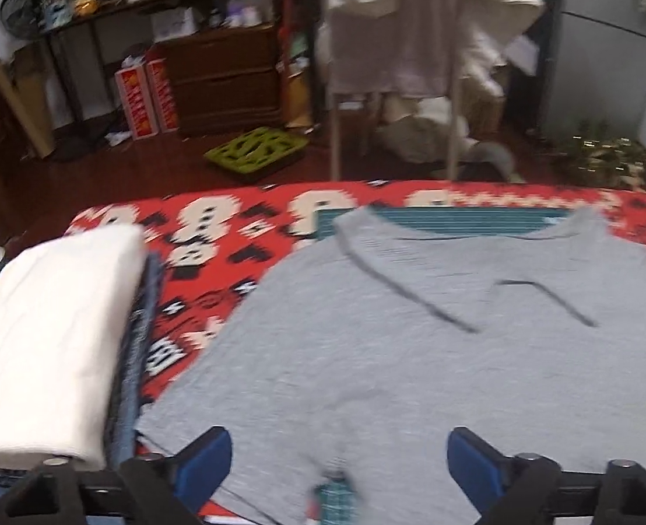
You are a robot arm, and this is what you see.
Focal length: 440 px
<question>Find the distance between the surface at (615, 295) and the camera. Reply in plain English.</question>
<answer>About 13.5 inches from the camera.</answer>
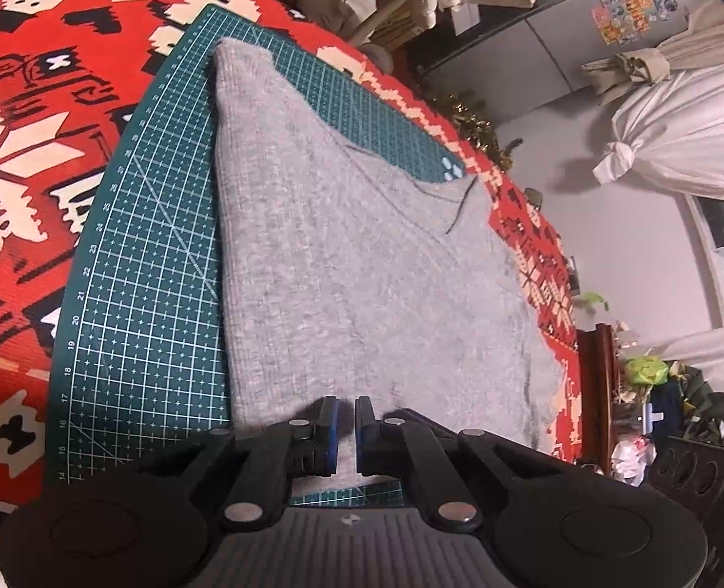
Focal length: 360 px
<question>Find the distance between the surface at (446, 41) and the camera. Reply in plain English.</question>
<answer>About 54.1 inches from the camera.</answer>
